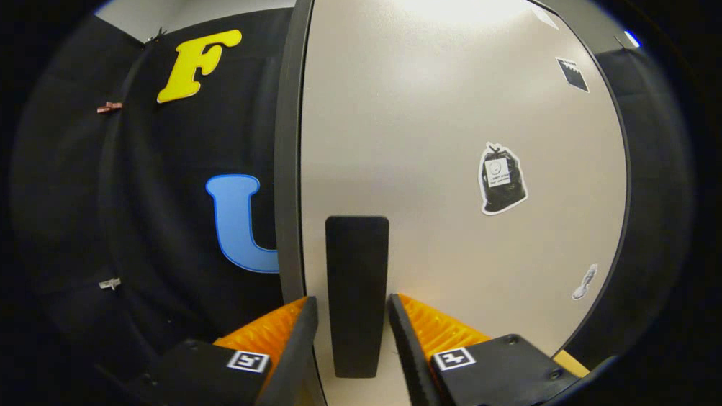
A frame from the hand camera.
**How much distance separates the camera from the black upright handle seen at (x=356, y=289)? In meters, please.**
0.125

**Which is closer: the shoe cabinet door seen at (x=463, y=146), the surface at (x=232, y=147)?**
shoe cabinet door seen at (x=463, y=146)

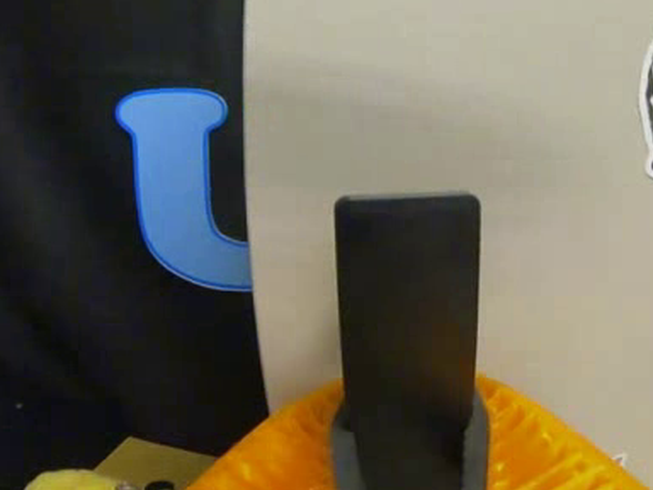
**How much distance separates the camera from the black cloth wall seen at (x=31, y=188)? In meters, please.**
0.735

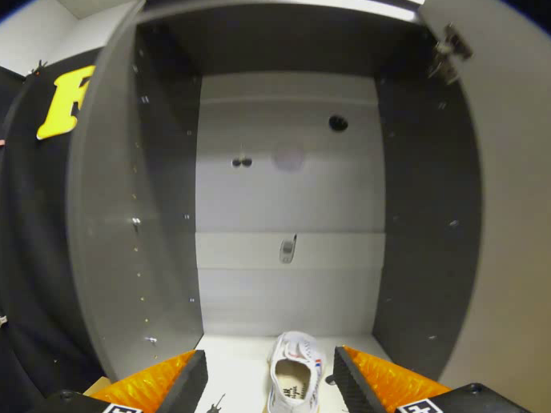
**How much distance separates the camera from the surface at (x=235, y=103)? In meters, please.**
0.491

